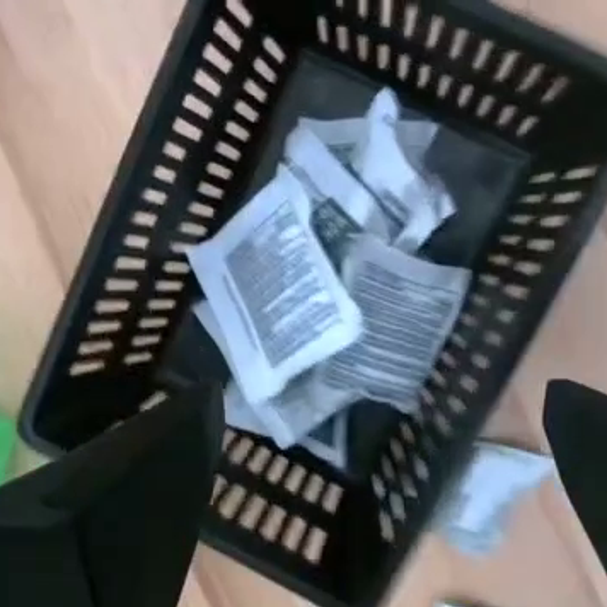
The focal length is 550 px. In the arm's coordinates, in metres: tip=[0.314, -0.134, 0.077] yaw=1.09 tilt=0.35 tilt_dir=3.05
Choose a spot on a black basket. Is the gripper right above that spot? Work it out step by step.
Black basket: at (543, 108)
Where the gripper would land: (402, 367)
Error right in the image ≈ 0.039 m
Error up in the image ≈ 0.073 m
Image right, in the arm's axes = (cos(yaw), sin(yaw)) = (cos(1.09), sin(1.09)) = (0.462, 0.887)
Image up, in the arm's axes = (-sin(yaw), cos(yaw)) = (-0.887, 0.462)
Move = error right × image right + error up × image up = 0.039 × (0.462, 0.887) + 0.073 × (-0.887, 0.462) = (-0.047, 0.068) m
New position = tip + move = (0.314, -0.134) + (-0.047, 0.068) = (0.267, -0.066) m
Distance to move = √((-0.047)² + 0.068²) = 0.083 m
Lined up (within 0.02 m)? 0.083 ≥ 0.02, so no
